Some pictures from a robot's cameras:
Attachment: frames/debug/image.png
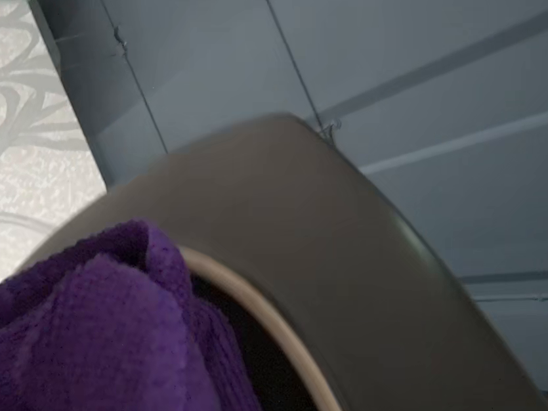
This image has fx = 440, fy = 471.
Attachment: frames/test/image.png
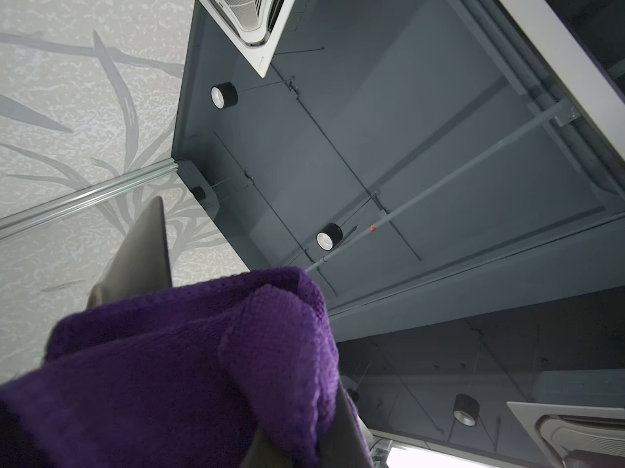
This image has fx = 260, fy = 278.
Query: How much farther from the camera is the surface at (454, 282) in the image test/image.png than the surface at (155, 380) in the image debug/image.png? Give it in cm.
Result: 204.8 centimeters
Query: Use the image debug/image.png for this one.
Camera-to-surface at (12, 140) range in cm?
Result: 61.0 centimeters
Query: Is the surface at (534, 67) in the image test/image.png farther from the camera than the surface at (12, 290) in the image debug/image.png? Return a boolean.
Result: true
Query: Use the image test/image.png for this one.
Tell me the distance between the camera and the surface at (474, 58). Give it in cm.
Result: 175.9 centimeters
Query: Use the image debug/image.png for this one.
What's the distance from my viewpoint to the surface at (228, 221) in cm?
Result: 11.7 centimeters
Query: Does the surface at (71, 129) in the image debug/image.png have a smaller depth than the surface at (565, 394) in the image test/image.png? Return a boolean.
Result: true
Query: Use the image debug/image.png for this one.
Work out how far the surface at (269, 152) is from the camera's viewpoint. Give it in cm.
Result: 13.0 centimeters
